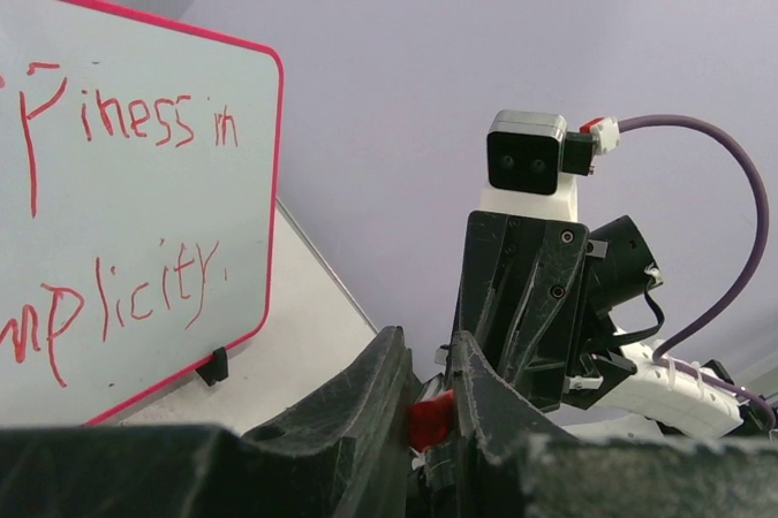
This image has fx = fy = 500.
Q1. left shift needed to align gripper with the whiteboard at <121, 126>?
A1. yes

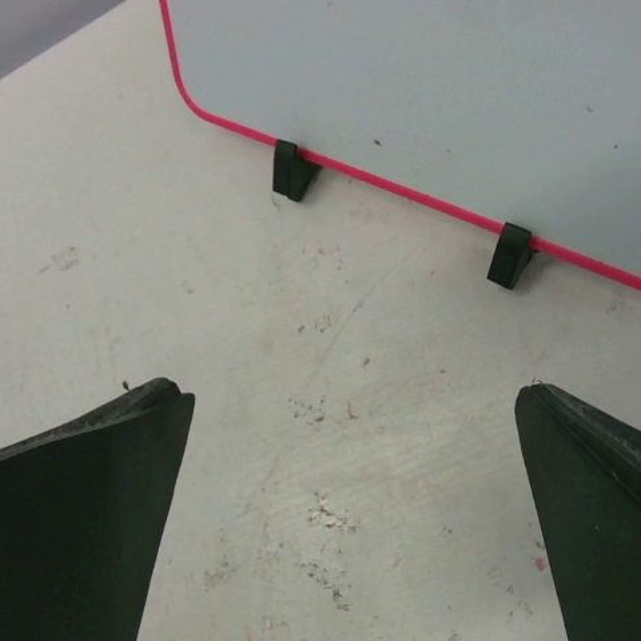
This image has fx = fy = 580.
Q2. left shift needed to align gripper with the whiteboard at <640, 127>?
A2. no

